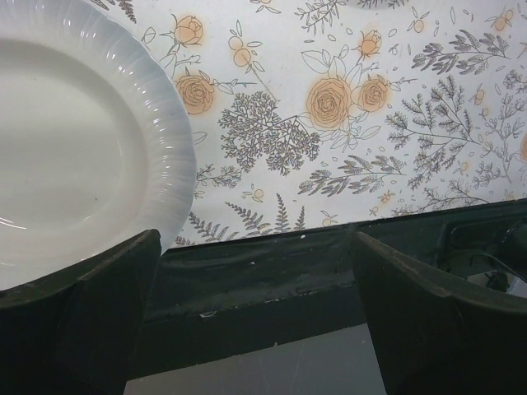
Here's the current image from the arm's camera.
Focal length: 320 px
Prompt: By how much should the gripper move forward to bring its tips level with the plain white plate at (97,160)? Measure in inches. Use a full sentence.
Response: In the pointing direction, the distance still to close between the jaws and the plain white plate at (97,160) is 2.8 inches.

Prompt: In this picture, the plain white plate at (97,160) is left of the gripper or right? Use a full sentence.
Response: To center on the plain white plate at (97,160), the arm must translate left.

